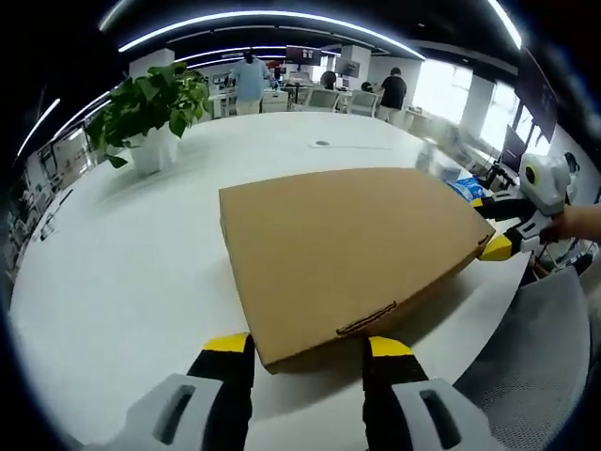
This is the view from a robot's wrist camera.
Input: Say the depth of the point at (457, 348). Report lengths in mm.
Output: 163 mm.
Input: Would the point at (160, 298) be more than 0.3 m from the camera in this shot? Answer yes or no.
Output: No.
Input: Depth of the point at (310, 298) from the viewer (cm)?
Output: 9.9 cm.
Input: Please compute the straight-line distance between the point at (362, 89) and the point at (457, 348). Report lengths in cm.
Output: 341.2 cm.
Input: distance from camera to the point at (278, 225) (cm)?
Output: 13.3 cm.
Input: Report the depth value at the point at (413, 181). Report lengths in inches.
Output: 8.3 in.
